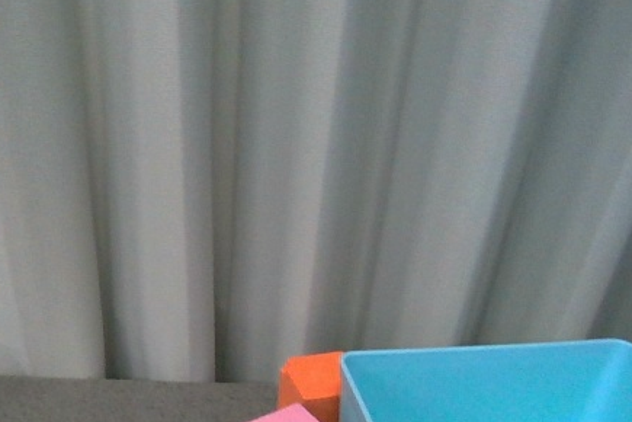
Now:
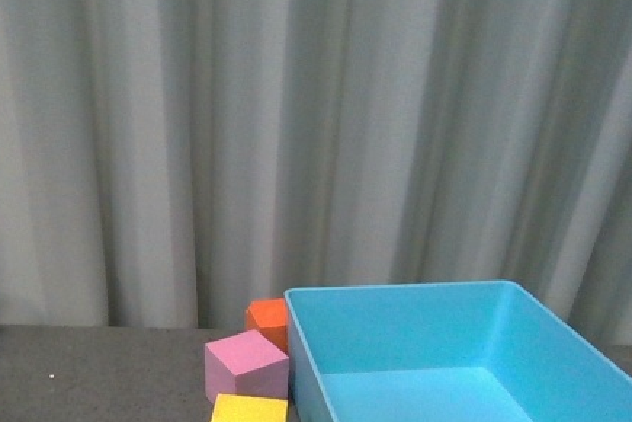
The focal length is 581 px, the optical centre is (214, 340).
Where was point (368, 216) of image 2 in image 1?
[432, 248]
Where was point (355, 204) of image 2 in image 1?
[415, 233]
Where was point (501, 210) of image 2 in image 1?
[604, 244]
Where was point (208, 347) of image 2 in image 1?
out of view
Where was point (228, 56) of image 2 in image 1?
[264, 44]
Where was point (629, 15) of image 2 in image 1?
out of view
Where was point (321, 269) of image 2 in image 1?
[364, 309]
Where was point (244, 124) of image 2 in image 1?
[281, 132]
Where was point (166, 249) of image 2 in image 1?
[179, 288]
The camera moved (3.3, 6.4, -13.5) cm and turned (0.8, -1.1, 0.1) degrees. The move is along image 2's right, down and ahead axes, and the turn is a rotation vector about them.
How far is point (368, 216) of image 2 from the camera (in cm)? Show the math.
Match in image 1: (432, 248)
Lens distortion: small
Corrected for the turn = (432, 248) rotated by (-0.8, 1.1, -0.1) degrees = (444, 255)
Shift in x = 444 - 368 = 76 px
Pixels from centre = 444 - 214 = 230 px
Depth = (focal length · move right - pixels from centre · move ahead) / shift = (581 · 3.3 - 230 · (-13.5)) / 76 = (1917.3 - (-3105)) / 76 = 5022.3 / 76 = 66.1 cm
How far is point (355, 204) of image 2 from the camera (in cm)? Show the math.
Match in image 1: (415, 233)
Lens distortion: small
Corrected for the turn = (415, 233) rotated by (-0.8, 1.1, -0.1) degrees = (427, 240)
Shift in x = 427 - 355 = 72 px
Pixels from centre = 427 - 214 = 213 px
Depth = (focal length · move right - pixels from centre · move ahead) / shift = (581 · 3.3 - 213 · (-13.5)) / 72 = (1917.3 - (-2875.5)) / 72 = 4792.8 / 72 = 66.6 cm
